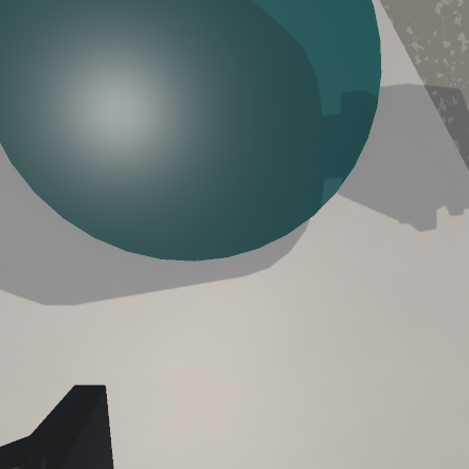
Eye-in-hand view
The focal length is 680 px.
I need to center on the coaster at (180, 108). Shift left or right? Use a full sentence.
Horizontally, the coaster is offset from the gripper to the left.

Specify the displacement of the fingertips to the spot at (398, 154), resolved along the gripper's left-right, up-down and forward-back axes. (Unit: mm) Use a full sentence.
Your fingertips get to the spot at (398, 154) if you move the hand 14 millimetres to the right, 35 millimetres up and 87 millimetres forward.

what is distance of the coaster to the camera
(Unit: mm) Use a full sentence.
From the lens, the coaster is about 171 millimetres away.

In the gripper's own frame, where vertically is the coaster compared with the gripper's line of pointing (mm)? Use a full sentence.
In the gripper's frame, the coaster's up/down displacement from the approach line is 50 millimetres up.

